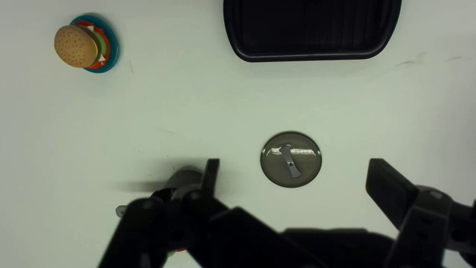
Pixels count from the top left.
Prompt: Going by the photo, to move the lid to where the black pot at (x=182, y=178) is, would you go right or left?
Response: Left.

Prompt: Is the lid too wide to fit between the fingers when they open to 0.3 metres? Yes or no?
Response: No.

